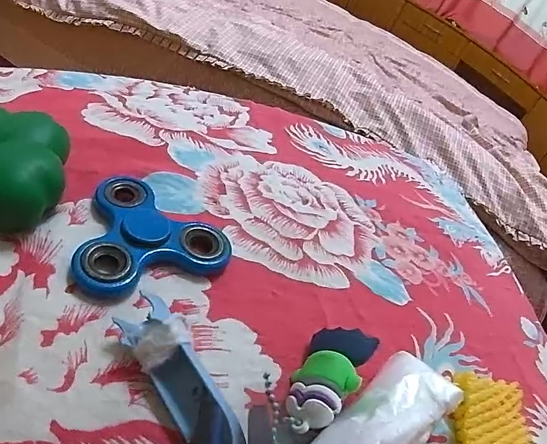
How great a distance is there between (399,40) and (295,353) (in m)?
2.164

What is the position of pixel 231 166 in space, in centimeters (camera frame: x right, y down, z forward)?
(-2.6, -3.6, 25.3)

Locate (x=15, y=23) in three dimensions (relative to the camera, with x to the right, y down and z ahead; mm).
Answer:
(-721, -643, 920)

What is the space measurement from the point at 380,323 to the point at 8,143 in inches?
7.93

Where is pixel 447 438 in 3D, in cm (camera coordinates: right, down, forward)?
(8.6, 9.8, 16.0)

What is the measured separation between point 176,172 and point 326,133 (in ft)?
0.568

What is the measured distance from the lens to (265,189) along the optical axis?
248mm

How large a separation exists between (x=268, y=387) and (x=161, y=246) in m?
0.074

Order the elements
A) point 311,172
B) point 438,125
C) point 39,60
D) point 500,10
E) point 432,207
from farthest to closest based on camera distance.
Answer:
1. point 500,10
2. point 39,60
3. point 438,125
4. point 432,207
5. point 311,172

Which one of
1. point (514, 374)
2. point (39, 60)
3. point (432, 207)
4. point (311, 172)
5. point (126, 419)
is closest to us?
point (126, 419)

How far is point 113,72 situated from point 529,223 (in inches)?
35.82

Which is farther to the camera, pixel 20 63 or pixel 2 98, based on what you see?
pixel 20 63

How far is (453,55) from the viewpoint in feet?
8.375

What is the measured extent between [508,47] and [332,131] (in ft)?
10.196

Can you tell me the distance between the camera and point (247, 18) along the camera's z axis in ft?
2.870

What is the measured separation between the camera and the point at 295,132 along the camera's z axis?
0.331 metres

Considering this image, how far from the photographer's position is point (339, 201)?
0.274 metres

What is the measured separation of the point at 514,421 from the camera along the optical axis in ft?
0.558

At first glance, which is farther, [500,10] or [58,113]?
[500,10]

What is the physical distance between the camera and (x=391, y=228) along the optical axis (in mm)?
277

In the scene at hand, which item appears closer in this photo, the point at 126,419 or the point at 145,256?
the point at 126,419

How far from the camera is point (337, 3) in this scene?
2.774 metres

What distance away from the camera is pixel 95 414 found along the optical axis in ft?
0.365
